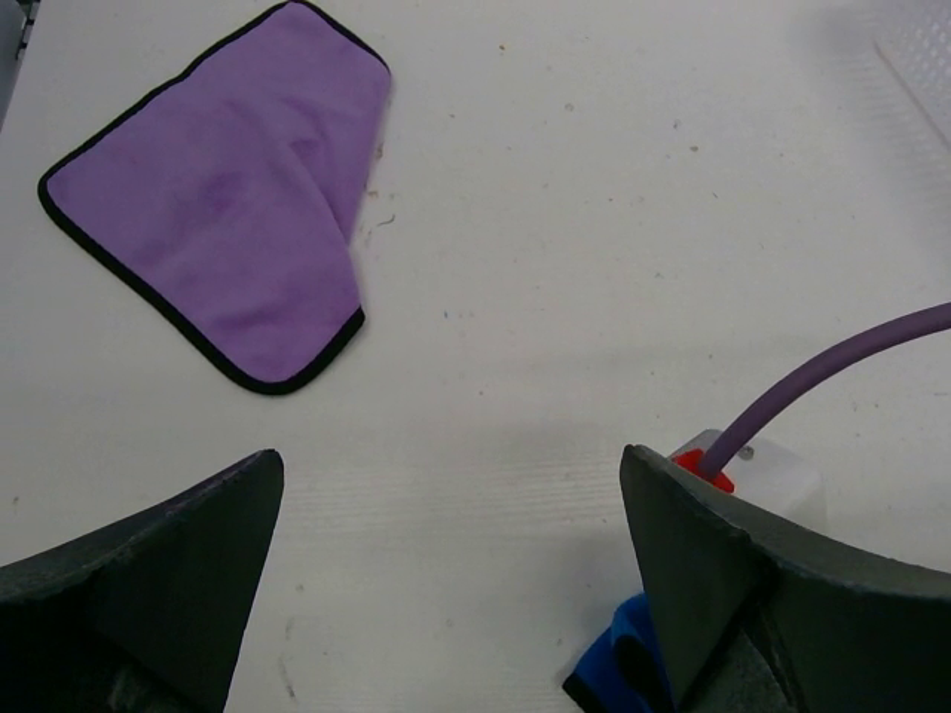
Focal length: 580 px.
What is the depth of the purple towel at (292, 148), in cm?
47.1
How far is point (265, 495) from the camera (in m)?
0.133
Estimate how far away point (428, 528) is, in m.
0.361
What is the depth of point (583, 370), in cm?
39.9
